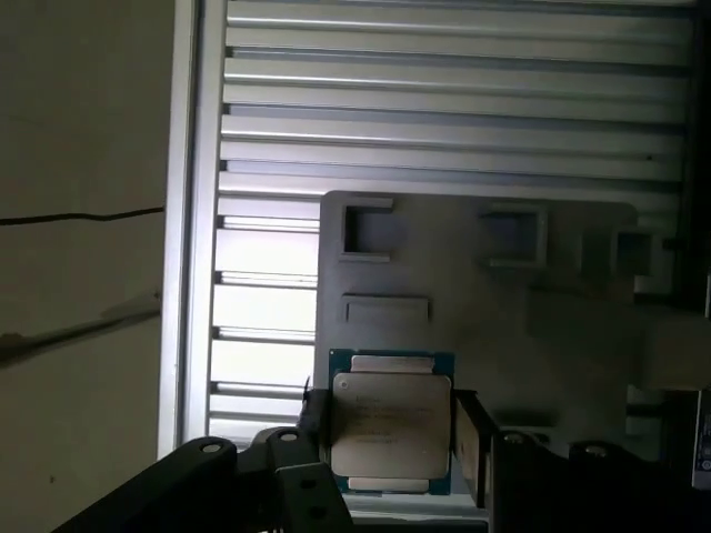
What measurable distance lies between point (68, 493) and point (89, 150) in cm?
92.2

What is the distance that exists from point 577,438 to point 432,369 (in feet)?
0.68

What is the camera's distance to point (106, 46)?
1.12m

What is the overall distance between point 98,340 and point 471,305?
3.773ft

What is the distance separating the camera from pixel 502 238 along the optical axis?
0.984 ft

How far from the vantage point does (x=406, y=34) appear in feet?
1.00

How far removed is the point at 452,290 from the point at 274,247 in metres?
0.13

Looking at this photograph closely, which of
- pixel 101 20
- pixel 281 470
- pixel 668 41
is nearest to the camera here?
pixel 281 470

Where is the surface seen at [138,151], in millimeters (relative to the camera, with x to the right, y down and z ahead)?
(-566, -312, 1129)

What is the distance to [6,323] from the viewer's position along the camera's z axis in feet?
3.77

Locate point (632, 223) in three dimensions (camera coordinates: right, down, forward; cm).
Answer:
(18.9, -3.3, 29.9)

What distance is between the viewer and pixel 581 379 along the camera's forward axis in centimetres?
30.2

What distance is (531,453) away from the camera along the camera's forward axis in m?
0.11

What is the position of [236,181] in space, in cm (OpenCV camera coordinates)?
(-8.5, -6.4, 31.0)

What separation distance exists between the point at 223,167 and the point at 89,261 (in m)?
1.03

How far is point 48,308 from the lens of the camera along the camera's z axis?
1.15m

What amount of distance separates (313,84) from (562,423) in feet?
0.96

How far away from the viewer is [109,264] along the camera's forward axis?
1142 mm

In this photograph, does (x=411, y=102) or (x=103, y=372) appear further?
(x=103, y=372)

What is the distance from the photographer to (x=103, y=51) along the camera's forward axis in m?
1.12

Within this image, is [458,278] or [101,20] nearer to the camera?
[458,278]

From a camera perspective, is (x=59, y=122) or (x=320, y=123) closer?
(x=320, y=123)

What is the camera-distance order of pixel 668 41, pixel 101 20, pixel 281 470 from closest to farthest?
pixel 281 470 < pixel 668 41 < pixel 101 20
